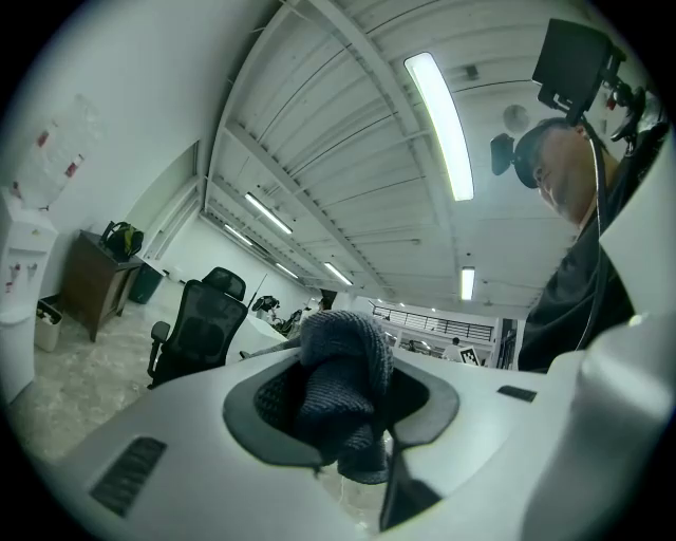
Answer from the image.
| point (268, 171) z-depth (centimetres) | 213.3 |
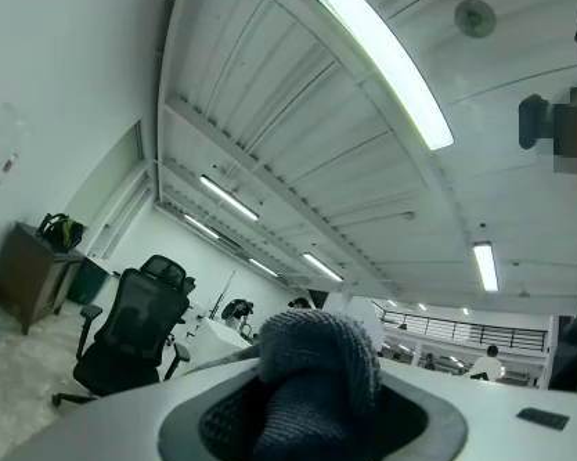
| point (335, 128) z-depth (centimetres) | 198.3 |
